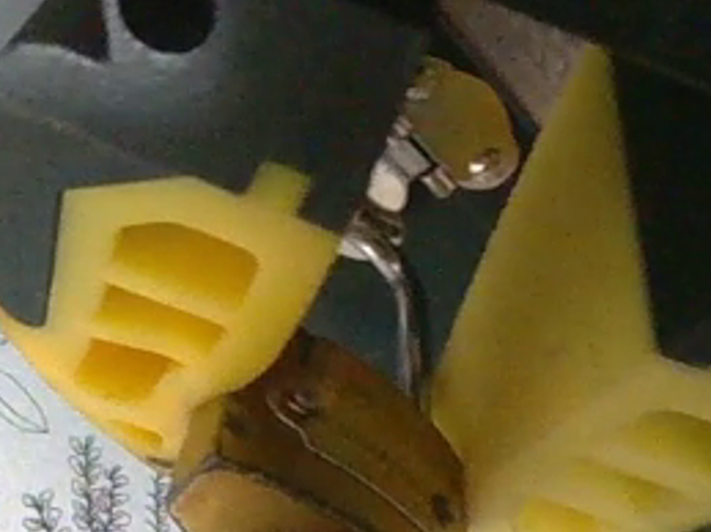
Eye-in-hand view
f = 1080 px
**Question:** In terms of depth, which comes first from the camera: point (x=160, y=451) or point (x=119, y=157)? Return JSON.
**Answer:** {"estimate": "point (x=119, y=157)"}

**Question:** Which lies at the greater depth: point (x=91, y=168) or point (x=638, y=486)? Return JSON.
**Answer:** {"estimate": "point (x=638, y=486)"}

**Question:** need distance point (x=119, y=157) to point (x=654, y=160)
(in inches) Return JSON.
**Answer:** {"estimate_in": 1.6}

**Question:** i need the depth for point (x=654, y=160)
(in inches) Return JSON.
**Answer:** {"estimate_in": 3.2}

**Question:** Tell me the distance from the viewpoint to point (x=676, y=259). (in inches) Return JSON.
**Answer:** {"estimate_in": 3.0}

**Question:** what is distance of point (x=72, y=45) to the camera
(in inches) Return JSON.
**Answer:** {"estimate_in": 2.5}

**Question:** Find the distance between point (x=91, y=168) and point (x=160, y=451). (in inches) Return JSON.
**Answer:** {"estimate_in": 1.7}

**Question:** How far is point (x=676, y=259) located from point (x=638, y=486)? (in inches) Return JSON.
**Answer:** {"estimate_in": 1.1}

